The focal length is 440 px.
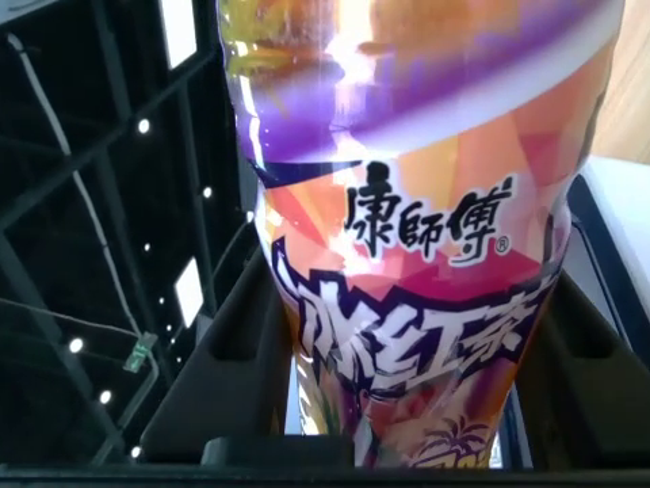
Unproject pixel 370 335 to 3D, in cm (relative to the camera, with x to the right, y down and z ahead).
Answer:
(0.8, 1.6, 7.6)

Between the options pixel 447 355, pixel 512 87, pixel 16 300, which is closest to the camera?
pixel 512 87

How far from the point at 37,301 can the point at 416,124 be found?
159.42 inches

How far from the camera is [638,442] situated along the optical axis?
63 millimetres

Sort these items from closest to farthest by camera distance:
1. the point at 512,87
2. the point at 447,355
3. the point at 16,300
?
the point at 512,87 < the point at 447,355 < the point at 16,300

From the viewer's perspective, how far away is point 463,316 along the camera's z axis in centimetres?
7.3

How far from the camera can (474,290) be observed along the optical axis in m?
0.070

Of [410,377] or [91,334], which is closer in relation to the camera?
[410,377]

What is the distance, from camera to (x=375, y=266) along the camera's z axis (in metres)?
0.069

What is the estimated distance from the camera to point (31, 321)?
11.465 ft

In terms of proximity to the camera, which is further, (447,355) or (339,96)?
(447,355)

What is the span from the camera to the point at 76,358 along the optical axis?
3.923 m

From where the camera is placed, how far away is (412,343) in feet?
0.248

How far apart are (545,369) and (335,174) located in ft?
0.189

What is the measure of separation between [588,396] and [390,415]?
1.41 inches

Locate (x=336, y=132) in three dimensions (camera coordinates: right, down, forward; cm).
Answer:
(0.2, -1.5, 6.0)

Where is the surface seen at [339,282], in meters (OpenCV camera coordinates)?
(0.002, 0.006, 0.073)

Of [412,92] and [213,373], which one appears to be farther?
[213,373]

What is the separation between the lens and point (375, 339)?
76 millimetres

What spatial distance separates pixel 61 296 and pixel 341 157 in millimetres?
4120

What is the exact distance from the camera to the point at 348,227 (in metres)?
0.067

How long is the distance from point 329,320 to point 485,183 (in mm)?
36
